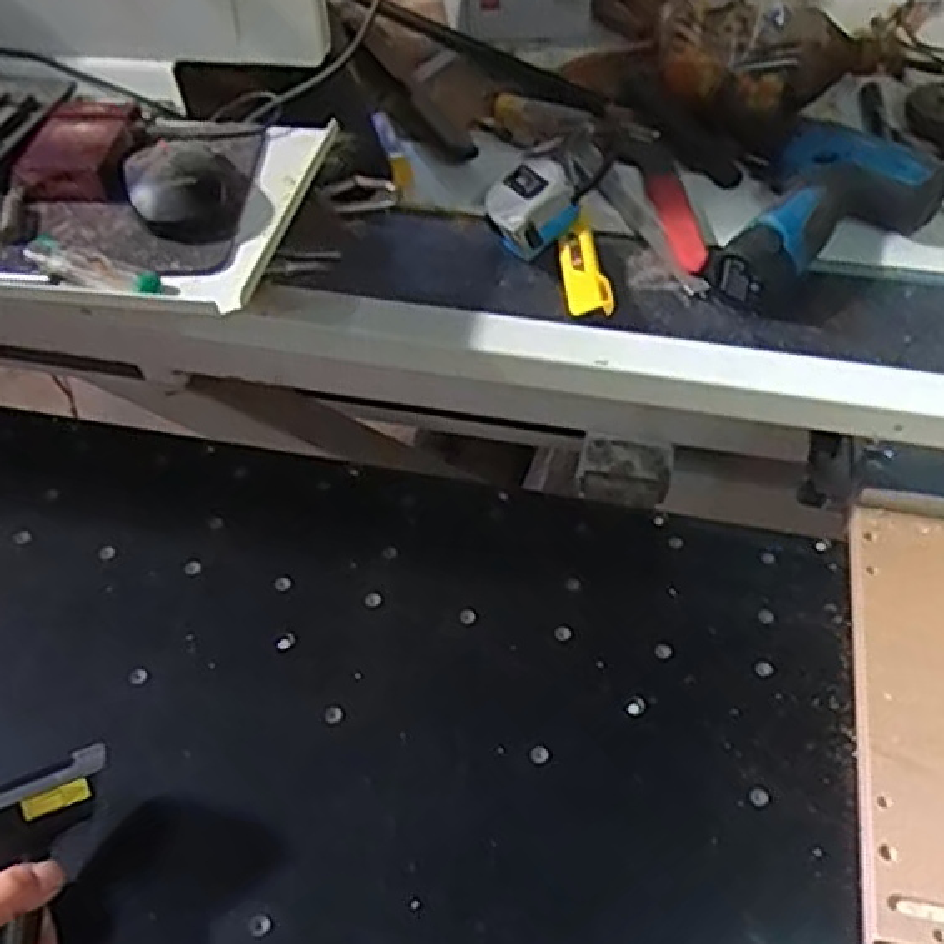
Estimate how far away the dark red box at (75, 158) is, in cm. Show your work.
Endpoints: (21, 152), (132, 151)
True size: about 7.8 cm
Apparent size = sqrt((132 - 21)^2 + (152 - 151)^2) = 111 px
Focal length: about 980 px
Distance from the camera = focal length * true size / apparent size = 980 * 7.8 / 111 = 68.9 cm
